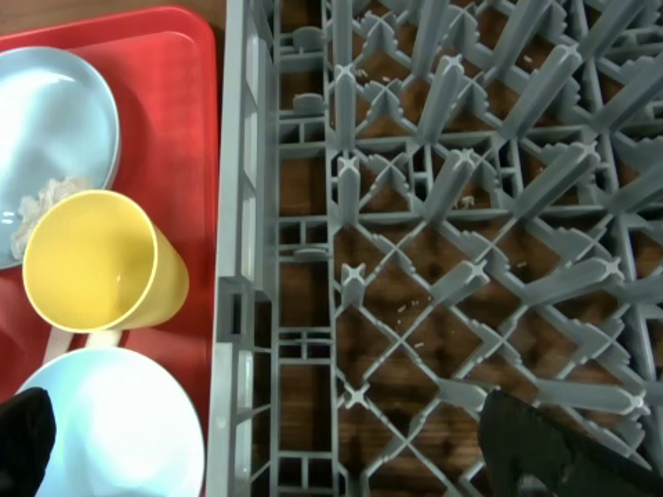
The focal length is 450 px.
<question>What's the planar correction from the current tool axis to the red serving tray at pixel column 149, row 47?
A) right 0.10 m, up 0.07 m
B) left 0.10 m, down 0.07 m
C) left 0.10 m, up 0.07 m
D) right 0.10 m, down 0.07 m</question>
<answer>C</answer>
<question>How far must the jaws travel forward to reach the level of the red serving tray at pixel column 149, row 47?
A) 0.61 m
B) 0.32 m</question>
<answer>B</answer>
